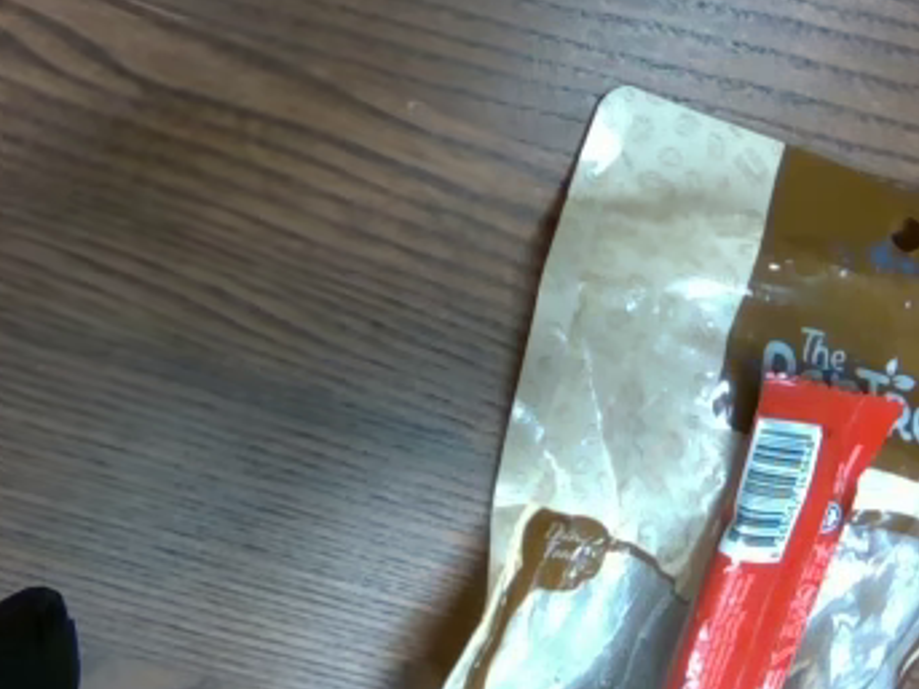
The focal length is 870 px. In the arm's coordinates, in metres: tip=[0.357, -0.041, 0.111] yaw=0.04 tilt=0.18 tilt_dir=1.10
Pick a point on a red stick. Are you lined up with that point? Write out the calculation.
Red stick: pixel (772, 545)
Spot straight below the gripper: (475, 322)
Error right in the picture ≈ 0.065 m
Error up in the picture ≈ -0.044 m
Picture right, in the arm's axes = (cos(yaw), sin(yaw)) = (cos(0.04), sin(0.04)) = (0.999, 0.040)
Picture up, in the arm's axes = (-sin(yaw), cos(yaw)) = (-0.040, 0.999)
Move = error right · picture right + error up · picture up = 0.065 · (0.999, 0.040) + (-0.044) · (-0.040, 0.999) = (0.067, -0.041) m
Target = tip + move = (0.357, -0.041) + (0.067, -0.041) = (0.424, -0.082) m
Distance to move = √(0.067² + (-0.041)²) = 0.079 m
Lined up (within 0.02 m)? 0.079 ≥ 0.02, so no
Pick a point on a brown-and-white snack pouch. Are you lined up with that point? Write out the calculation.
Brown-and-white snack pouch: pixel (866, 355)
Spot straight below the gripper: (475, 322)
Error right in the picture ≈ 0.089 m
Error up in the picture ≈ -0.004 m
Picture right, in the arm's axes = (cos(yaw), sin(yaw)) = (cos(0.04), sin(0.04)) = (0.999, 0.040)
Picture up, in the arm's axes = (-sin(yaw), cos(yaw)) = (-0.040, 0.999)
Move = error right · picture right + error up · picture up = 0.089 · (0.999, 0.040) + (-0.004) · (-0.040, 0.999) = (0.089, 0.000) m
Target = tip + move = (0.357, -0.041) + (0.089, 0.000) = (0.446, -0.041) m
Distance to move = √(0.089² + 0.000²) = 0.089 m
Lined up (within 0.02 m)? 0.089 ≥ 0.02, so no
